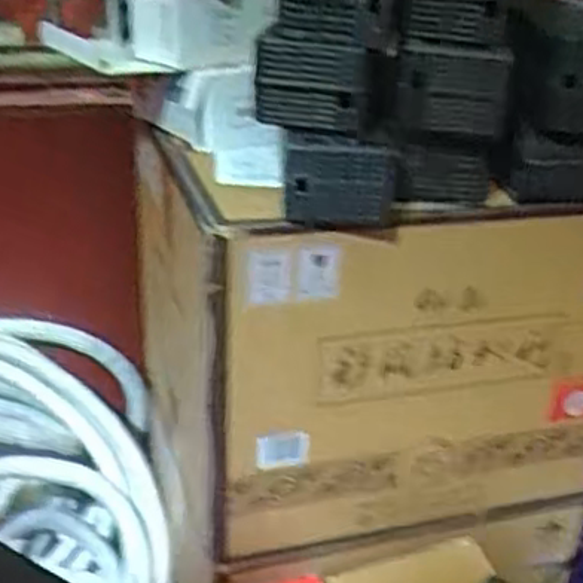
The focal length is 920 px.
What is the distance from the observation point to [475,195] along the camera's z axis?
69.3cm

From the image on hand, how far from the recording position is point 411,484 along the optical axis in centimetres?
79.9

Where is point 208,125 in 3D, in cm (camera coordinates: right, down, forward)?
(-6.6, -13.5, 77.8)

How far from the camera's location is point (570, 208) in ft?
2.352

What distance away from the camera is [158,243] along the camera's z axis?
0.830m

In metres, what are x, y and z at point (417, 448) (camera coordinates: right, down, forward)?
(0.109, 0.136, 0.783)

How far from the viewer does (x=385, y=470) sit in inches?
30.85

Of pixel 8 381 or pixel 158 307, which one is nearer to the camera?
pixel 158 307

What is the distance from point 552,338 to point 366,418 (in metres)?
0.174

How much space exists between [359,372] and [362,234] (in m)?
0.125

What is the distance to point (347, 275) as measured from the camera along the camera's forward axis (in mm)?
680

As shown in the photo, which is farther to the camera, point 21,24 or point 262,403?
point 21,24

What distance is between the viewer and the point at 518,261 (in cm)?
72.6

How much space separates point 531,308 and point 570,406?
0.405 feet

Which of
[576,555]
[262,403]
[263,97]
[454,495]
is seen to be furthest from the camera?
[576,555]

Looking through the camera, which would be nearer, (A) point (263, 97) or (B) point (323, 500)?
(A) point (263, 97)

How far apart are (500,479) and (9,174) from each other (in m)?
0.712

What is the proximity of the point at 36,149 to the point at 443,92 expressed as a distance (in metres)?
0.635

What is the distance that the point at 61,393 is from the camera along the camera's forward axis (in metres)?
1.061

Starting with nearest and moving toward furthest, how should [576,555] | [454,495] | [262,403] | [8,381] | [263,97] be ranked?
1. [263,97]
2. [262,403]
3. [454,495]
4. [576,555]
5. [8,381]

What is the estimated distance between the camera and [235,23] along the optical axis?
0.747 m

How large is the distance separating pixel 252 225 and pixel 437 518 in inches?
13.81

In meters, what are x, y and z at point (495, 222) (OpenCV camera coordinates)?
(0.158, -0.054, 0.707)
